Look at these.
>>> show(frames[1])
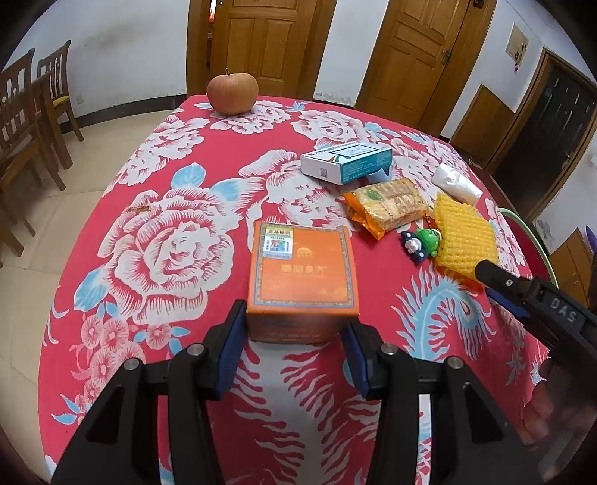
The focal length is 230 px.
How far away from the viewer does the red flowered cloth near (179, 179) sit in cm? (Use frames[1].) 18.2
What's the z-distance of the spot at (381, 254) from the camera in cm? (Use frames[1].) 16.9
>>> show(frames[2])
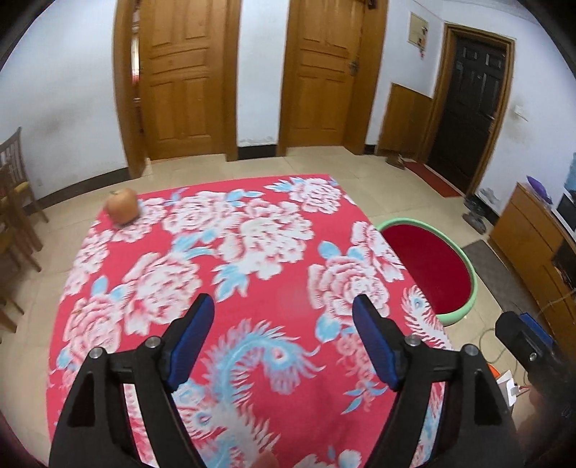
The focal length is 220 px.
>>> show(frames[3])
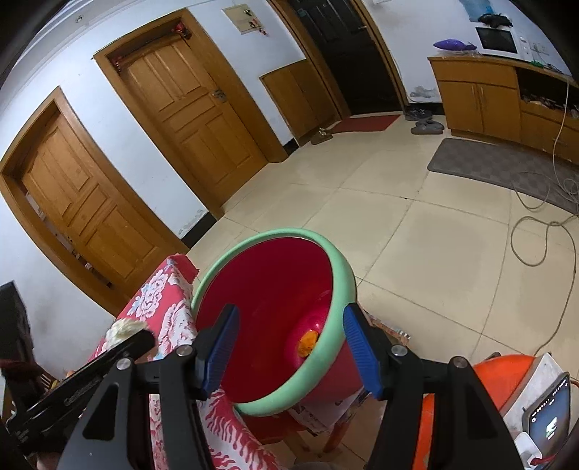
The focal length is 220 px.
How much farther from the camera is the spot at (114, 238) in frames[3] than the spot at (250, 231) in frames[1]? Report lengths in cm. 140.4
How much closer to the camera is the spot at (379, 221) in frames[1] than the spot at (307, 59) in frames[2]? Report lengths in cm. 136.6
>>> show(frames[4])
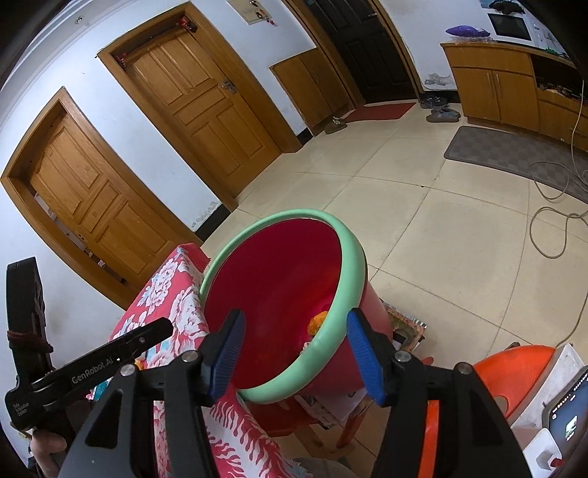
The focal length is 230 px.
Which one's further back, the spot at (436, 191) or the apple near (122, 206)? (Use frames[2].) spot at (436, 191)
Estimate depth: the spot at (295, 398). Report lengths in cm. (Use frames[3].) 15.3
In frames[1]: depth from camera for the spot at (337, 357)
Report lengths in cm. 12.0
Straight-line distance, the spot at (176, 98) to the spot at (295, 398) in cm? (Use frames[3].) 227.2
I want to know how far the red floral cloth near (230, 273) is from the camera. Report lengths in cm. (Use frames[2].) 28.3
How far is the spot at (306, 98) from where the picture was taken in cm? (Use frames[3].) 198.9
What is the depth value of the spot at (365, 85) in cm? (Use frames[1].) 141.5
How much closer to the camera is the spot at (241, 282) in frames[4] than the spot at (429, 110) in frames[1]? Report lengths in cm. 137.9
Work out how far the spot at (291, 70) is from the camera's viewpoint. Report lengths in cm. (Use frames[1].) 145.3
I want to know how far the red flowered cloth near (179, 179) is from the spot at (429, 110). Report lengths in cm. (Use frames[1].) 250.8
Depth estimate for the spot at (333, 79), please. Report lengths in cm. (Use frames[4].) 191.5
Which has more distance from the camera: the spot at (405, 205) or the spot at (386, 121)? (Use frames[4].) spot at (386, 121)
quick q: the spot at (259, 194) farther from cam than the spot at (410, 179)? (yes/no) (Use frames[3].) Yes
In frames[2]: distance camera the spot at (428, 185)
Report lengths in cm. 187.4
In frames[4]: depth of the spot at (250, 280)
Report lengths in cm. 36.1
